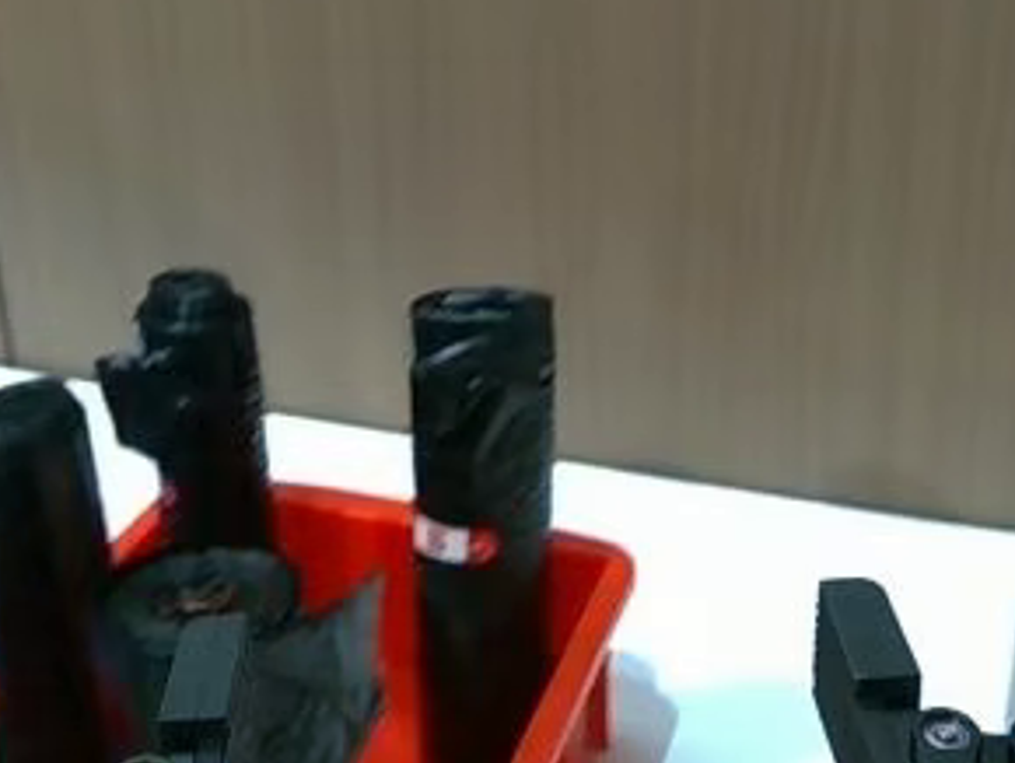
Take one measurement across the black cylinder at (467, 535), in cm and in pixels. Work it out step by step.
Real size ~ 4.1 cm
Opposite edges: (418, 535), (547, 535)
Apparent size = 547 - 418 = 129 px
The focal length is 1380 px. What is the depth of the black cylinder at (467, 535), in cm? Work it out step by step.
Depth = focal length * real size / apparent size = 1380 * 4.1 / 129 = 43.9 cm
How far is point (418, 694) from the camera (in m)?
0.461
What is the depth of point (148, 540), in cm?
47.8
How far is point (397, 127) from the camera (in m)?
0.624
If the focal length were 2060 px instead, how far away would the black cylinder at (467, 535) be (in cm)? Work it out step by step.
Depth = focal length * real size / apparent size = 2060 * 4.1 / 129 = 65.5 cm
